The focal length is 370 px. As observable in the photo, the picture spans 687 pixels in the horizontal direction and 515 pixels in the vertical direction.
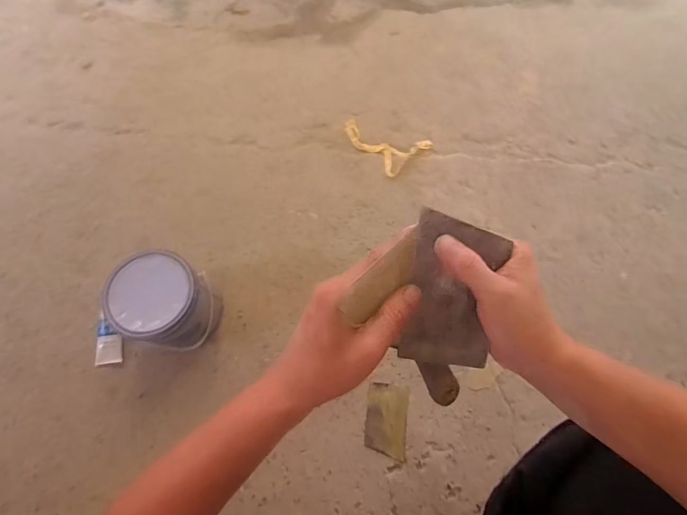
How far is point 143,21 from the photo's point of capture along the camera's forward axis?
107.6 cm

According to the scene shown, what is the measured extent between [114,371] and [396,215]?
65.9 cm

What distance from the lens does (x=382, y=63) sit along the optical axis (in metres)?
0.954

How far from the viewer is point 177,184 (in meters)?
0.881

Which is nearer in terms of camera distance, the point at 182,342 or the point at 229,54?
the point at 182,342

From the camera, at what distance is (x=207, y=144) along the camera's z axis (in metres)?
0.920

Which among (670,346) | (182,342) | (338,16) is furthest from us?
(338,16)

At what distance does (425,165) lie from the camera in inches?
34.04

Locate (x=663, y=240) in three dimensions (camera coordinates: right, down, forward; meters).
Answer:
(0.685, -0.037, 0.797)

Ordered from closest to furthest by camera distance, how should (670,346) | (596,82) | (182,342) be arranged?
(182,342) < (670,346) < (596,82)

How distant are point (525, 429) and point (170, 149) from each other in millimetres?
990

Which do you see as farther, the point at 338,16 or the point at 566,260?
the point at 338,16

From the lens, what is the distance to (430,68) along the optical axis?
945mm

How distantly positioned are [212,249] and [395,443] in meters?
0.534

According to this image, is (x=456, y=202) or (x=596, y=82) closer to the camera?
(x=456, y=202)

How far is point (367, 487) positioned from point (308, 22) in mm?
1141

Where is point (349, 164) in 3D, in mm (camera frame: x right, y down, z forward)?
(15, -223, 894)

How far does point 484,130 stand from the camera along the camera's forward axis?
910mm

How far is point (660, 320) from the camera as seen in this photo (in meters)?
0.747

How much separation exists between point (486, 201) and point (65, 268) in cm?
94.4

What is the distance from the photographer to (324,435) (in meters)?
0.687

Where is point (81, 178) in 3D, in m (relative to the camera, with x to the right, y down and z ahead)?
(-0.624, -0.189, 0.887)

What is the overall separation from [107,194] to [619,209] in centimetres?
116.1
